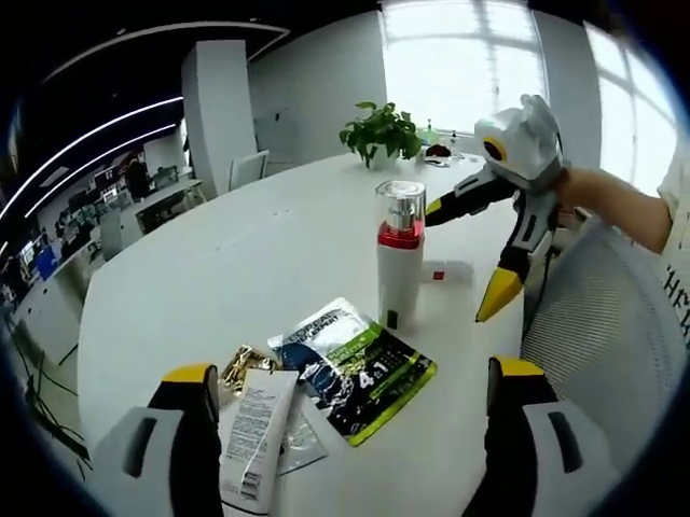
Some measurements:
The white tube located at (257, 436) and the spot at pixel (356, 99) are 288.6 centimeters apart.
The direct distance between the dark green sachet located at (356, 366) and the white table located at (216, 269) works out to 34.5 centimeters.
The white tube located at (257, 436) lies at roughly 13.4 centimeters from the camera.
